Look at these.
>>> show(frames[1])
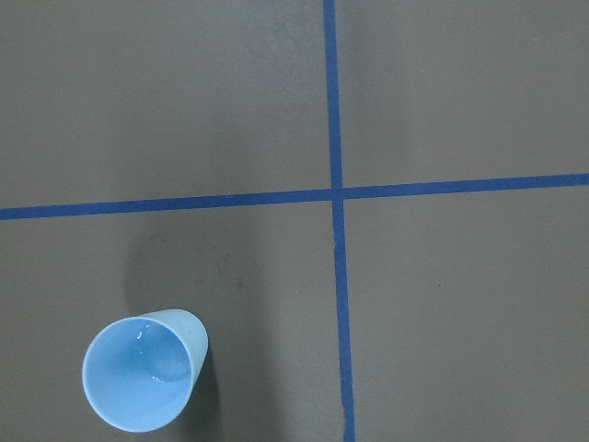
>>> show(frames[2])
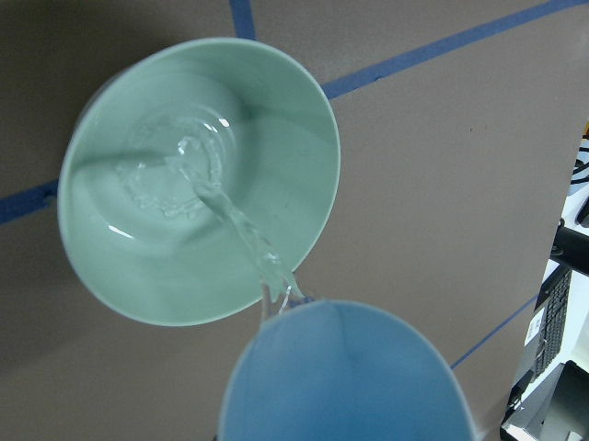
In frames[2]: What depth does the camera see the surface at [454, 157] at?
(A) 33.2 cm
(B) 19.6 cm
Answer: A
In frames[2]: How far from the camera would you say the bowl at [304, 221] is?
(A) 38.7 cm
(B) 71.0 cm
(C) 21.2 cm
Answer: C
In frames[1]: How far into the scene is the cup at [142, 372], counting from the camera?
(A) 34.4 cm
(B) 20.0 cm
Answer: A
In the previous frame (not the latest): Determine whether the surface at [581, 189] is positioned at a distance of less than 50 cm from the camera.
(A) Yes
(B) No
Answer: A
